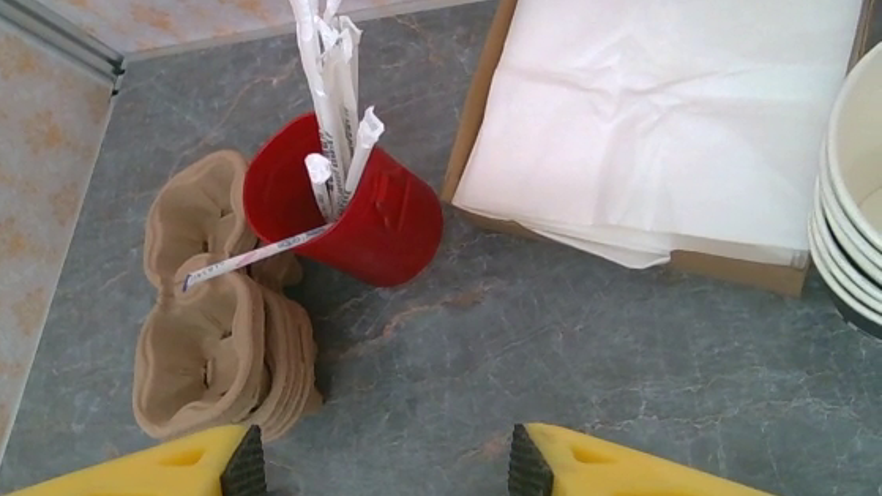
(1) If the photo were flipped vertically, which side would the white napkin located at [669, 75] be on, right or left? Return JSON.
Solution: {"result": "right"}
(2) If you covered the half of the photo that doesn't show the part of the cardboard box located at [784, 280], which half would stay visible, left or right? Return JSON.
Solution: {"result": "right"}
